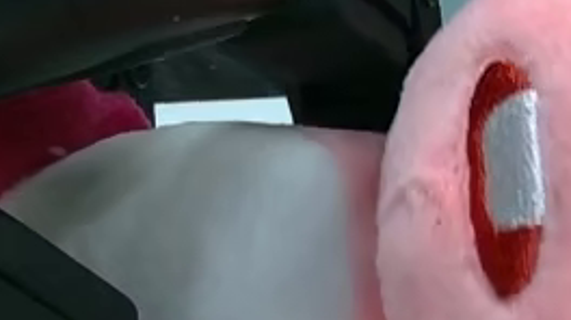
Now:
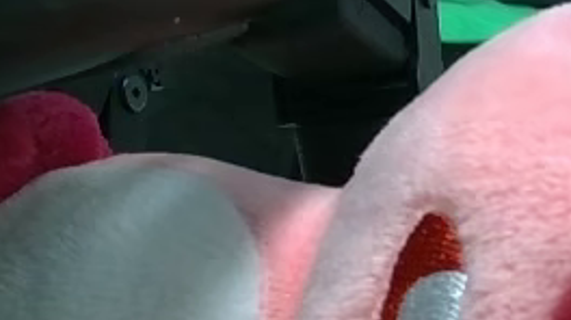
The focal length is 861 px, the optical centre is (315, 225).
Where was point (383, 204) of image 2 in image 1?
moved
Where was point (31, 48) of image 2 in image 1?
on the gripper
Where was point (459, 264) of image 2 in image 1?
moved
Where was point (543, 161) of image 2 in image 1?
moved
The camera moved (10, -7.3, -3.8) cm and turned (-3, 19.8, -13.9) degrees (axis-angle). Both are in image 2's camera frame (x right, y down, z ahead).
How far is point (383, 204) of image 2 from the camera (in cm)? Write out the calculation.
In image 1: it moved, so can't triangulate
Depth ≈ 8.0 cm
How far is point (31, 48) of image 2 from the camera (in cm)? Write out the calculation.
In image 1: it moves with the camera, so can't triangulate
Depth ≈ 6.9 cm
